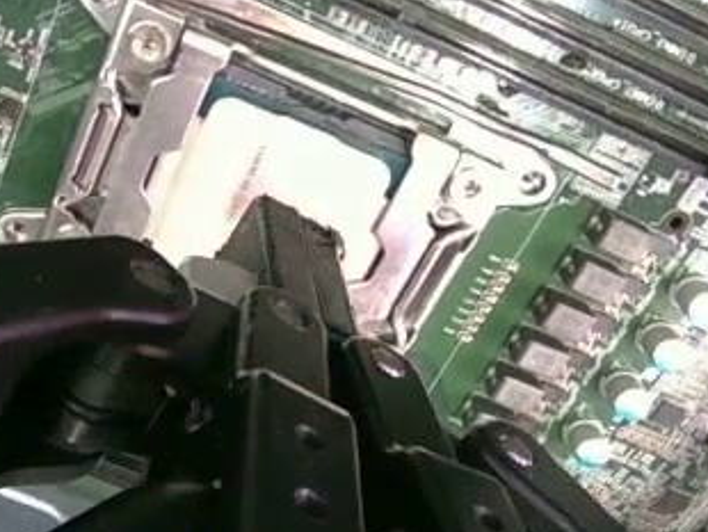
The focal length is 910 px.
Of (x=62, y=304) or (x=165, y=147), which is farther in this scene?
(x=165, y=147)

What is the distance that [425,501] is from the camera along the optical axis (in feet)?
0.317

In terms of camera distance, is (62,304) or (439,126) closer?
(62,304)

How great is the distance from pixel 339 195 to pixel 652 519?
0.122 meters

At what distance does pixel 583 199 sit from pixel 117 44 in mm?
101

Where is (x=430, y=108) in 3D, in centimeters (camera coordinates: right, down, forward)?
(1.4, -3.1, 18.4)

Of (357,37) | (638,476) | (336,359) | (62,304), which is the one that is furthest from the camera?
(638,476)

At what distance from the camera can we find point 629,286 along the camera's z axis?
0.678 feet

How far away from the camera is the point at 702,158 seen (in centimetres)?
19.0

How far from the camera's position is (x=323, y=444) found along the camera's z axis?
9.3cm

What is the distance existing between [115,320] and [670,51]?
129 millimetres

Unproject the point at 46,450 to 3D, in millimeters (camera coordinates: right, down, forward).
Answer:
(-36, 21, 100)

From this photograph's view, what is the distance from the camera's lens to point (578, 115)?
18.7cm

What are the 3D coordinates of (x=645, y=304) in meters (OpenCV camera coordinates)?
(0.063, 0.009, 0.210)

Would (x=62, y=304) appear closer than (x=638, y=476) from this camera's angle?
Yes

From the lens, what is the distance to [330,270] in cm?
14.8

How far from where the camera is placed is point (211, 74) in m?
0.174

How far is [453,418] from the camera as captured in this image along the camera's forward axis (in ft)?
0.721

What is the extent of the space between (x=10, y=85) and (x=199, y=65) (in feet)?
0.134

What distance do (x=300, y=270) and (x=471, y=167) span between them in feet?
0.198

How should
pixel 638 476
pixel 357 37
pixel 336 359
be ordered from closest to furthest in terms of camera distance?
pixel 336 359 < pixel 357 37 < pixel 638 476

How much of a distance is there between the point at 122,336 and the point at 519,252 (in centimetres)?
12.0

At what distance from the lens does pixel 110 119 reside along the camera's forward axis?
17.5cm
